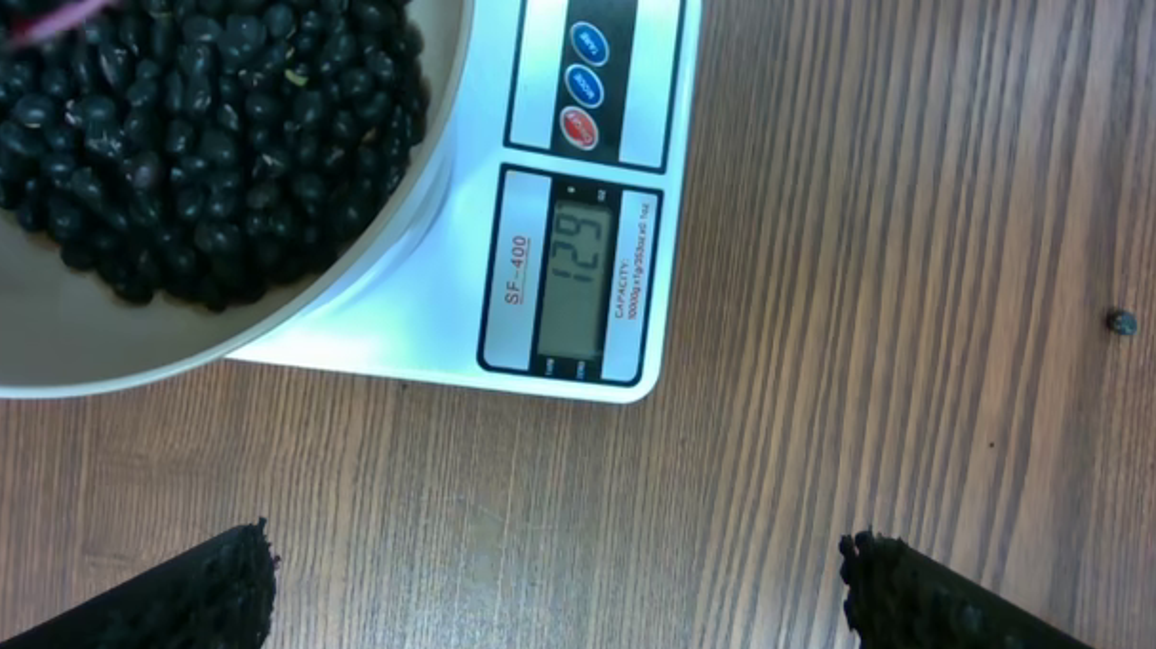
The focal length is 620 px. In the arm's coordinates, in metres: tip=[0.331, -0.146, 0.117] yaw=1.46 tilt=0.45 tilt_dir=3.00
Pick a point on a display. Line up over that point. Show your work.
Display: at (578, 267)
Spot straight below the gripper: (569, 438)
Gap right in the image ≈ 0.003 m
Gap up in the image ≈ 0.059 m
Image right, in the arm's axes = (cos(yaw), sin(yaw)) = (cos(1.46), sin(1.46)) = (0.111, 0.994)
Image up, in the arm's axes = (-sin(yaw), cos(yaw)) = (-0.994, 0.111)
Move = gap right · image right + gap up · image up = 0.003 · (0.111, 0.994) + 0.059 · (-0.994, 0.111) = (-0.058, 0.010) m
Goal = tip + move = (0.331, -0.146) + (-0.058, 0.010) = (0.273, -0.136) m
Distance to move = √((-0.058)² + 0.010²) = 0.059 m
Lined up to begin with (within 0.02 m)? 0.059 ≥ 0.02, so no
